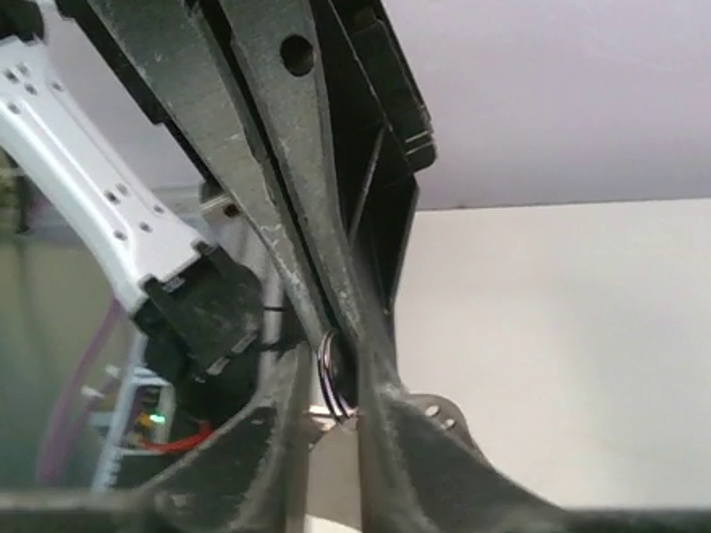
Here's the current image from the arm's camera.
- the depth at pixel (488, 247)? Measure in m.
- Depth: 0.712 m.
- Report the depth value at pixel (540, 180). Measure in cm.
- It's roughly 81.1 cm from the lens.
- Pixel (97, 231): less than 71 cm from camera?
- Yes.
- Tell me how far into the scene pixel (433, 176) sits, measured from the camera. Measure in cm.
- It's about 81.1 cm away.
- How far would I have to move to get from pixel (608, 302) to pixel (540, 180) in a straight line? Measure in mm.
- Somewhere around 213 mm.
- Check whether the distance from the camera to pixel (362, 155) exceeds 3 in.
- Yes.
